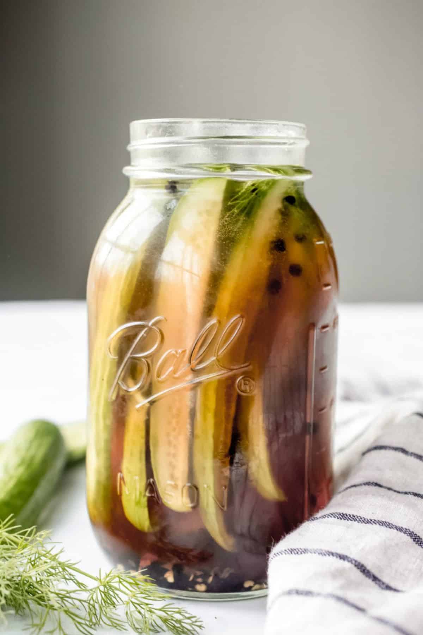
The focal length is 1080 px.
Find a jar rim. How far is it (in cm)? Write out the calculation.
Location: (212, 144)
Edges: (127, 148), (307, 140)
Size in the image = √((307 - 127)² + (148 - 140)²) = 180 px
Actual size ≈ 6.7 cm
Depth = focal length × actual size / size in the image = 1080 × 6.7 / 180 = 40.2 cm
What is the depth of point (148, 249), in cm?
39.3
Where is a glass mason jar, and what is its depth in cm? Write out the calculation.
Location: (208, 355)
Edges: (197, 596), (224, 123)
Size in the image = √((224 - 197)² + (596 - 123)²) = 474 px
Actual size ≈ 17.3 cm
Depth = focal length × actual size / size in the image = 1080 × 17.3 / 474 = 39.4 cm
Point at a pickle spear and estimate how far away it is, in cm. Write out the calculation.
Location: (244, 318)
Edges: (208, 531), (262, 181)
Size in the image = √((262 - 208)² + (531 - 181)²) = 354 px
Actual size ≈ 12.7 cm
Depth = focal length × actual size / size in the image = 1080 × 12.7 / 354 = 38.7 cm
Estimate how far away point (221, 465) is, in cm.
39.2
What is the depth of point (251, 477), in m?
0.40
